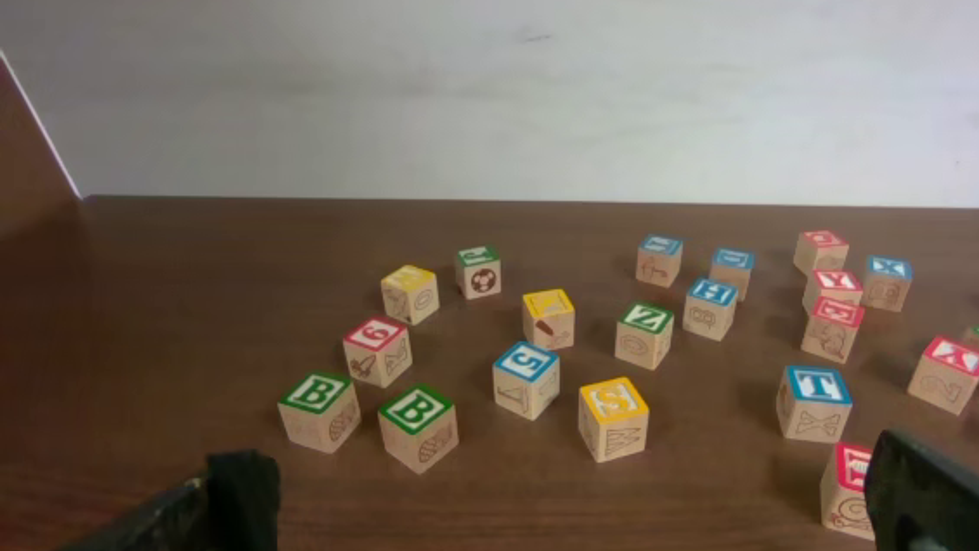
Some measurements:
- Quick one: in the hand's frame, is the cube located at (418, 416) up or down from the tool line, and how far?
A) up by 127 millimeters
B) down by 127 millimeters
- B
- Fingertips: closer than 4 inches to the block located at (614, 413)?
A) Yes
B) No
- B
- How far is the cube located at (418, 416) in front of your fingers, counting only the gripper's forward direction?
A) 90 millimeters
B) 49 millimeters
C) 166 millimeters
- C
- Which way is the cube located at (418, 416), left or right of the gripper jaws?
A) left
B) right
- A
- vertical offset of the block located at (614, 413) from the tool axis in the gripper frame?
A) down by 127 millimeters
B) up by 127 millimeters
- A
